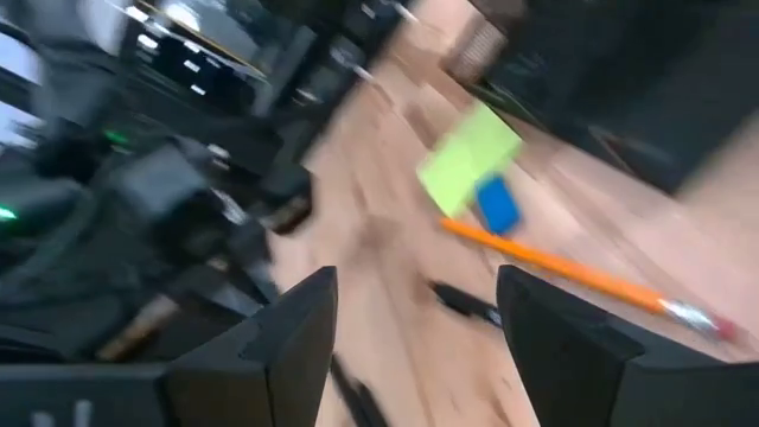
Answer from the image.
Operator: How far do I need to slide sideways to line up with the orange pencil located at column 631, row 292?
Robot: Around 9.3 centimeters right.
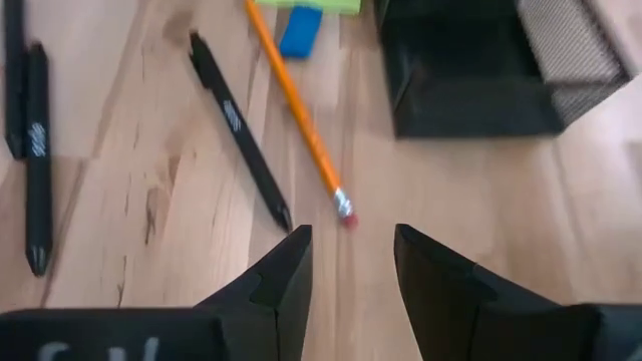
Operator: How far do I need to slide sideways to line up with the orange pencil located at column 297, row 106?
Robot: Around 2.8 centimeters left.
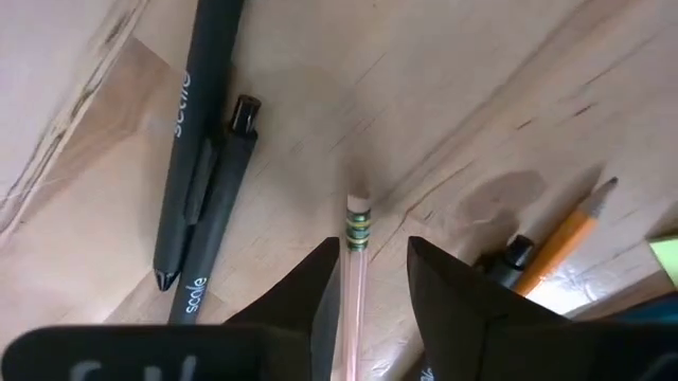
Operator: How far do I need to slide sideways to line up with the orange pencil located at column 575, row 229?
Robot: Around 6.4 centimeters right.
